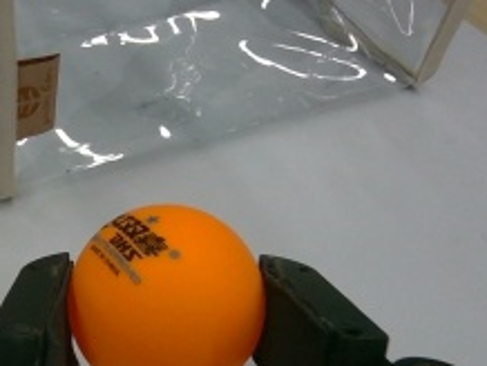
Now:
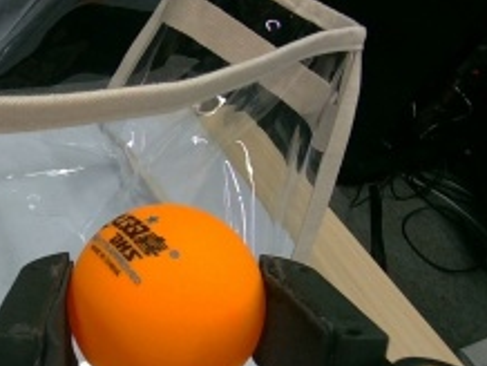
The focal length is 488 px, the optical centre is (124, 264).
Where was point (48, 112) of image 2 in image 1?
out of view
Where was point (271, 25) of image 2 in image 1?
out of view
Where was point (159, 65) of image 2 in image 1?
out of view
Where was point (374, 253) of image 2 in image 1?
hidden
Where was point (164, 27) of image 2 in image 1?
out of view
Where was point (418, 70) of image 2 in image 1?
out of view
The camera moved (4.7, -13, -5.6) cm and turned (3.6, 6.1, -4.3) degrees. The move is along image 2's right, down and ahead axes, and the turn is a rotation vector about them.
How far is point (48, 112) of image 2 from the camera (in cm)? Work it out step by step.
In image 1: out of view, so can't triangulate
Estimated depth ≈ 12.3 cm
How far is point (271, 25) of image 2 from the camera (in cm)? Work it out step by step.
In image 1: out of view, so can't triangulate
Estimated depth ≈ 32.2 cm
